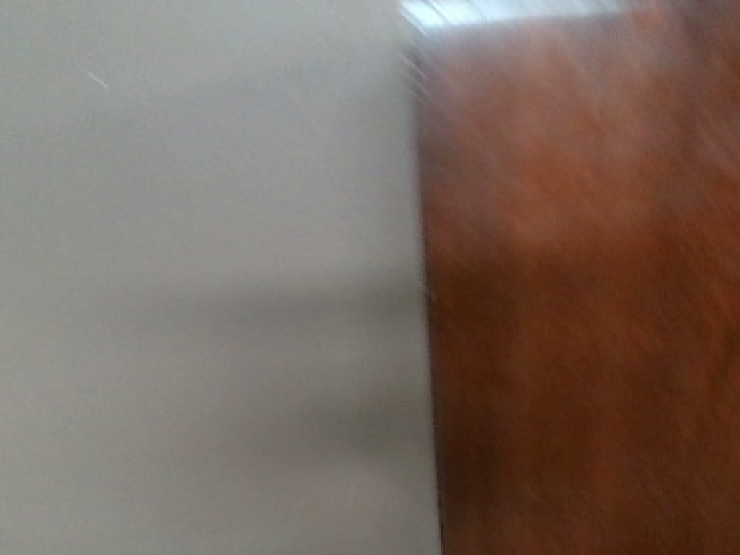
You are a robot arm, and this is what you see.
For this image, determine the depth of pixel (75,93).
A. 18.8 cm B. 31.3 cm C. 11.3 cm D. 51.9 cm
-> D
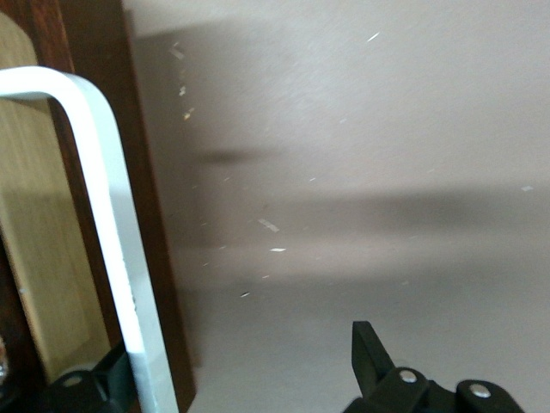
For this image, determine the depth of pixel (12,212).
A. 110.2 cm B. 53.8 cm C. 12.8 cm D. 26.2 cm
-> C
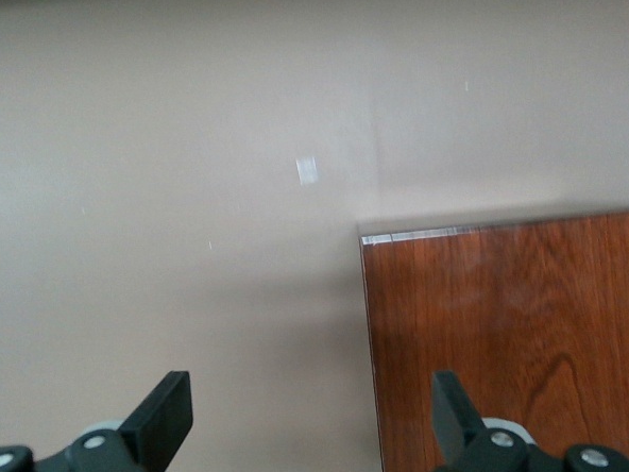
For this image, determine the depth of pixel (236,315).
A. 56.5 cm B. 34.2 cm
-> A
